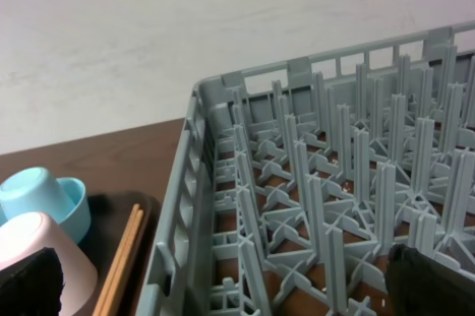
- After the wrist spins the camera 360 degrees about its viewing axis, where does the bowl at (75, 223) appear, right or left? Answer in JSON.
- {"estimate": "left"}
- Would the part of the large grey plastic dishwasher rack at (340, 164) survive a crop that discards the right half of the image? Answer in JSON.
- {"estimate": "no"}
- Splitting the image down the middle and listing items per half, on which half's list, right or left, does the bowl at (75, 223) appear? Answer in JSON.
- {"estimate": "left"}
